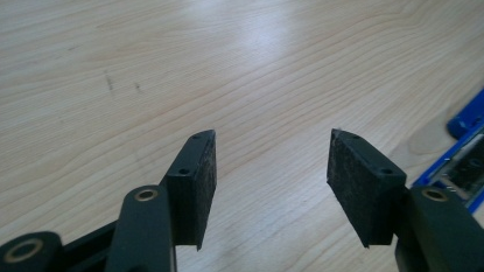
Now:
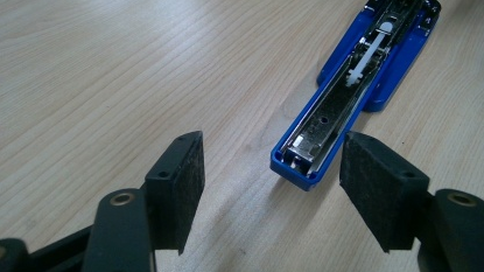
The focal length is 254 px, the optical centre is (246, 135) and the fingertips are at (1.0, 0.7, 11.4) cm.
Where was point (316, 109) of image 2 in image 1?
[465, 152]
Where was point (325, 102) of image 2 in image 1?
[476, 147]
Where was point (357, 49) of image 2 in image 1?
out of view
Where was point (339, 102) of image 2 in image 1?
out of view
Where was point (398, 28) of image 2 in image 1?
out of view
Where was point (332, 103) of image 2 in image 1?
out of view
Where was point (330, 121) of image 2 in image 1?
[483, 165]
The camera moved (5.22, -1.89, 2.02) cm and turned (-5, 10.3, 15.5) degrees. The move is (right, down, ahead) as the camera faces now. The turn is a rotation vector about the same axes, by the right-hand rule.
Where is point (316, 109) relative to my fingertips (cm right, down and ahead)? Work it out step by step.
Same point in image 1: (465, 152)
Lens distortion: small
With the camera's turn undone = (465, 152) rotated by (5, -10.3, -15.5) degrees = (391, 83)
Disparity in x = 391 − 316 = 75 px
Pixels from centre = 391 − 246 = 145 px
Depth = (focal length × move right − pixels from centre × move ahead) ÷ disparity = (254 × 5.22 − 145 × 2.02) ÷ 75 = (1325.88 − 292.9) ÷ 75 = 1032.98 ÷ 75 = 13.8 cm
Right of the camera = (x − centre x) × depth ÷ focal length = (316 − 246) × 13.8 ÷ 254 = 3.8 cm
Down from the camera = (y − centre y) × depth ÷ focal length = (109 − 135) × 13.8 ÷ 254 = -1.4 cm
From the fingertips = (right, down, depth) − fingertips = (3.8, -1.4, 13.8) − (1.0, 0.7, 11.4) = (2.8, -2.1, 2.4) cm
Would the fingertips close on that exact spot? no
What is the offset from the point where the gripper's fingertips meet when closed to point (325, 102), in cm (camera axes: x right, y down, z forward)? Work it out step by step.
Same point in image 1: (476, 147)
Lens distortion: small
With the camera's turn undone = (476, 147) rotated by (5, -10.3, -15.5) degrees = (399, 76)
Disparity in x = 399 − 325 = 74 px
Pixels from centre = 399 − 246 = 153 px
Depth = (focal length × move right − pixels from centre × move ahead) ÷ disparity = (254 × 5.22 − 153 × 2.02) ÷ 74 = (1325.88 − 309.06) ÷ 74 = 1016.82 ÷ 74 = 13.7 cm
Right of the camera = (x − centre x) × depth ÷ focal length = (325 − 246) × 13.7 ÷ 254 = 4.3 cm
Down from the camera = (y − centre y) × depth ÷ focal length = (102 − 135) × 13.7 ÷ 254 = -1.8 cm
From the fingertips = (right, down, depth) − fingertips = (4.3, -1.8, 13.7) − (1.0, 0.7, 11.4) = (3.3, -2.5, 2.3) cm
Would the fingertips close on that exact spot? no
